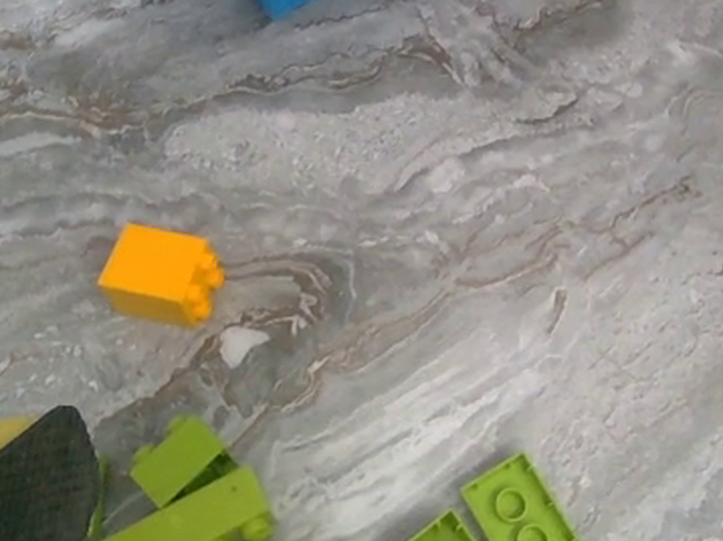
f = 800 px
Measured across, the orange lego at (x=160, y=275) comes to 4.9 cm.
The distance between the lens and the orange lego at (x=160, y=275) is 34.5 cm.
